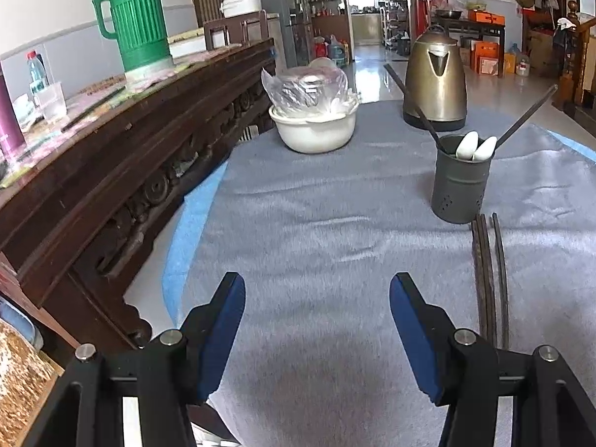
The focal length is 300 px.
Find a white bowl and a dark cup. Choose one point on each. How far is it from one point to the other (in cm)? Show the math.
White bowl: pixel (319, 134), depth ≈ 54.8 cm
Dark cup: pixel (459, 184), depth ≈ 34.7 cm
Offset in the image plane ≈ 19.8 cm
Depth offset = 54.8 - 34.7 = 20.1 cm
Distance = √(offset in the image plane² + depth offset²) = √(19.8² + 20.1²) = 28.2 cm
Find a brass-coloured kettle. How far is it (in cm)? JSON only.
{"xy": [434, 72], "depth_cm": 55.6}
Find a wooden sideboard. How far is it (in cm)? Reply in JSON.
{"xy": [64, 240], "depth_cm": 25.6}
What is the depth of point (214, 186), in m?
0.52
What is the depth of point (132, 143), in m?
0.38
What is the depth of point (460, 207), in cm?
36.5
